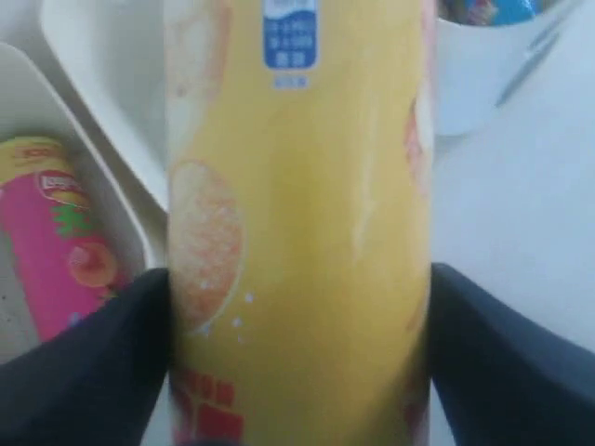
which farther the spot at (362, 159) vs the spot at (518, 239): the spot at (518, 239)
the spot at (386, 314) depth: 9.1 cm
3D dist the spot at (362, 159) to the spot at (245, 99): 2.4 cm
